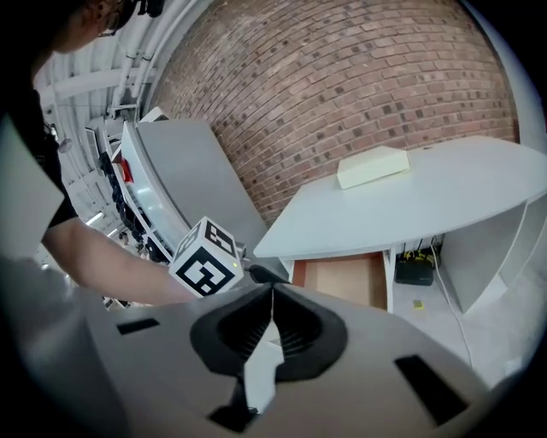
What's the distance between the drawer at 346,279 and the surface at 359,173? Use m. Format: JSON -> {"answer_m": 0.351}
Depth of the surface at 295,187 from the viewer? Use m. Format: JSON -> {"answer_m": 0.826}
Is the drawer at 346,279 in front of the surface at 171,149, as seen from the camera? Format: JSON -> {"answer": true}
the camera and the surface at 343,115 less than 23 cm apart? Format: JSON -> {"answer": false}
